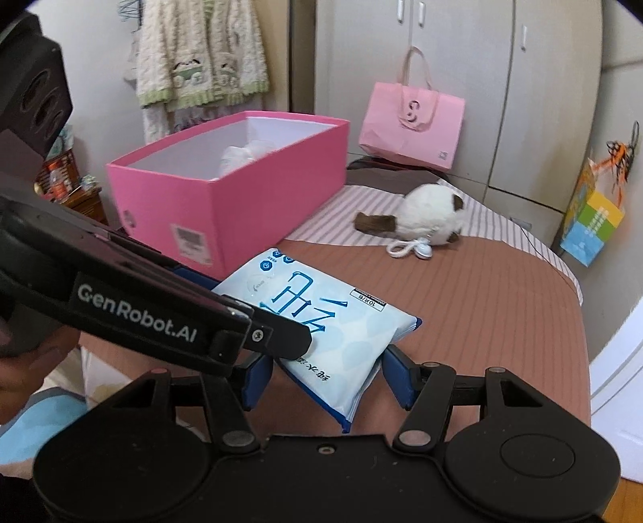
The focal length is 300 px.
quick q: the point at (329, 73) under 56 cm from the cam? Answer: No
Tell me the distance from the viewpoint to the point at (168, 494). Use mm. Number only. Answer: 37
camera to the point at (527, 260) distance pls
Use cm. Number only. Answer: 34.7
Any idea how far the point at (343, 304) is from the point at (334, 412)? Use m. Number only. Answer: 0.058
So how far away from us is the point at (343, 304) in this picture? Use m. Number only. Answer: 0.159
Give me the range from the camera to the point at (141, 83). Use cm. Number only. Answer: 71.7
